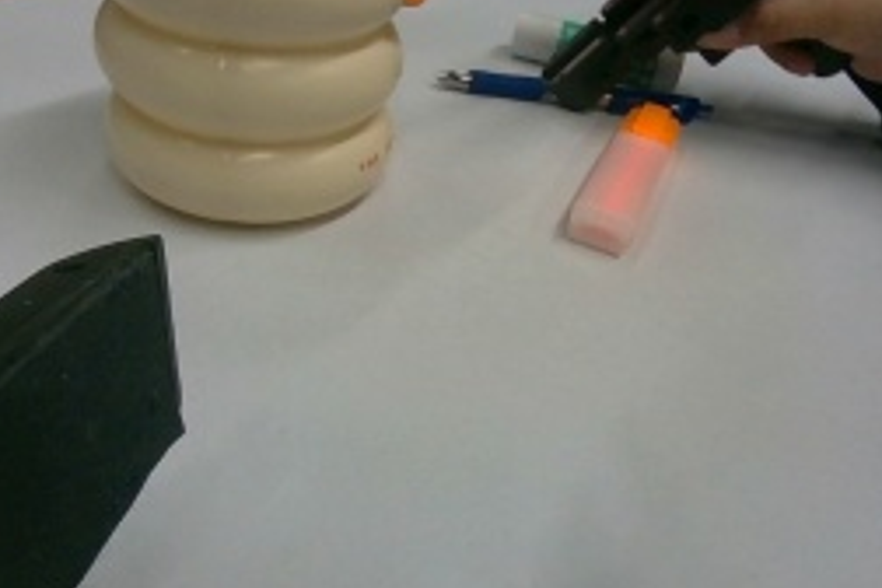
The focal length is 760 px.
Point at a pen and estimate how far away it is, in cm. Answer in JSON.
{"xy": [495, 85], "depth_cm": 38.9}
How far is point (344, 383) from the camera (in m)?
0.21
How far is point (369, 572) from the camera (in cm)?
16.8
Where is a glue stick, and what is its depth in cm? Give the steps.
Position in the image: (614, 201)
Endpoints: (597, 162), (653, 191)
Apparent size = √((653 - 597)² + (191 - 162)²) = 63 px
Physical size ≈ 2.6 cm
Depth = focal length × physical size / apparent size = 760 × 2.6 / 63 = 31.4 cm
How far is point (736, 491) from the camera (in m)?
0.20
